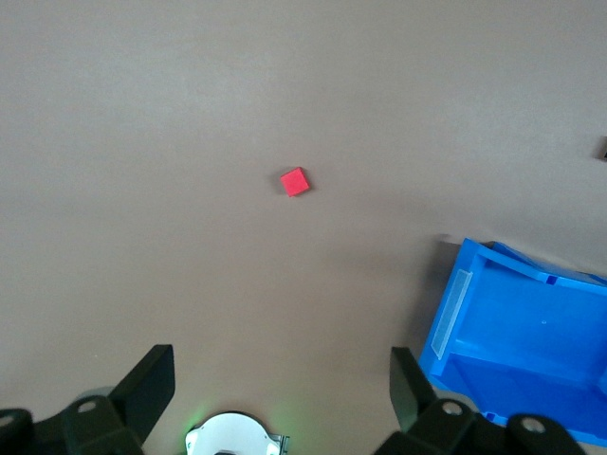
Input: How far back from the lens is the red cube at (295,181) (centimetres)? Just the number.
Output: 58.4
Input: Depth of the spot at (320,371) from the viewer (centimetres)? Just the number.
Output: 68.9
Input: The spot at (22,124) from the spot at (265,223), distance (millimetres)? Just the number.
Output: 433
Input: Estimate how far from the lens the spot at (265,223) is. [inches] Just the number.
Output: 24.6
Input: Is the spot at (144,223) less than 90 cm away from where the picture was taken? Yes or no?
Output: yes
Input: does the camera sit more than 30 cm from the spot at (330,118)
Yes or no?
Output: yes
